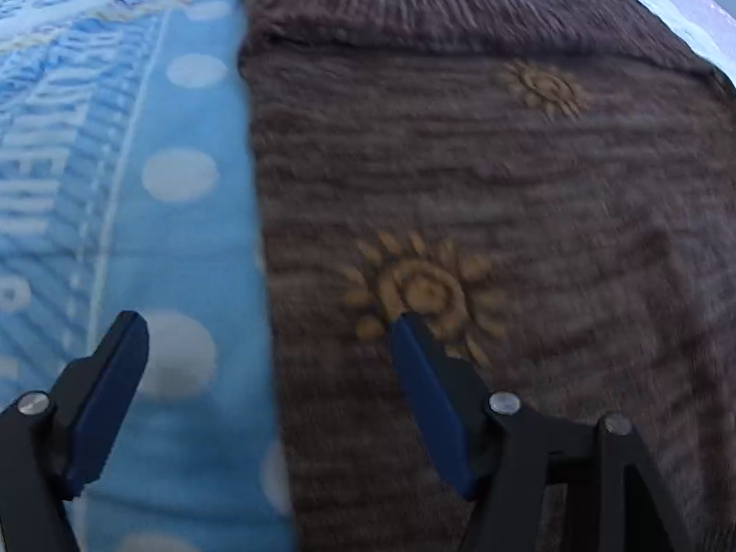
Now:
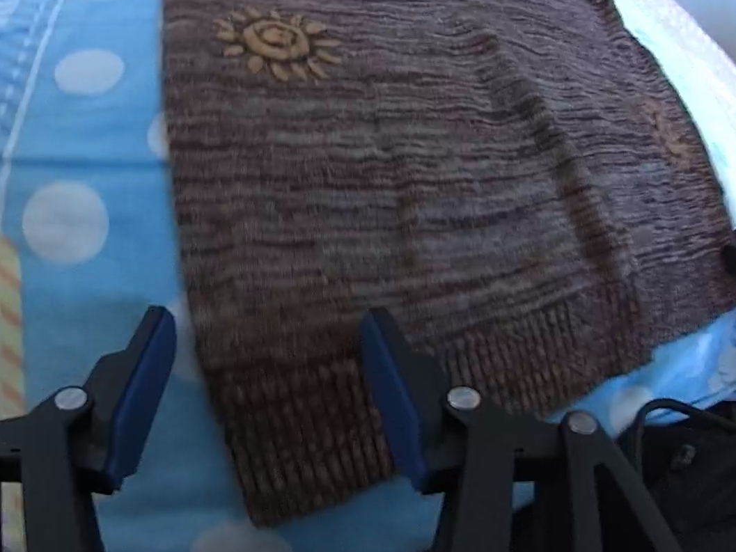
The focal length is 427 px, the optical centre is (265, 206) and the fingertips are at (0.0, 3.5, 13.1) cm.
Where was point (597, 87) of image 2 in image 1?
out of view
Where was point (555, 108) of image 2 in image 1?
[712, 320]
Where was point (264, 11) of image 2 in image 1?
[403, 236]
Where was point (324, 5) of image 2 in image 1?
[476, 208]
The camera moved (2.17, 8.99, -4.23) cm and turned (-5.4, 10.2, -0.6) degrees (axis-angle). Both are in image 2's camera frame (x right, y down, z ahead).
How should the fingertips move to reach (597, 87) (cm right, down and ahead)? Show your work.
In image 1: out of view, so can't triangulate
Depth by eye ≈ 19.5 cm
Right of the camera ≈ 20.4 cm
Down from the camera ≈ -7.3 cm
From the fingertips = (right, down, depth) - fingertips = (20.4, -7.3, 19.5) - (0.0, 3.5, 13.1) = (20.4, -10.8, 6.4) cm
Between the fingers? no
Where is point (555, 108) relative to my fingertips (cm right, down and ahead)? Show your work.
In image 1: (712, 320)
Lens distortion: too large to triangulate
Depth by eye ≈ 16.9 cm
Right of the camera ≈ 14.1 cm
Down from the camera ≈ -4.8 cm
From the fingertips = (right, down, depth) - fingertips = (14.1, -4.8, 16.9) - (0.0, 3.5, 13.1) = (14.1, -8.3, 3.8) cm
Between the fingers? no
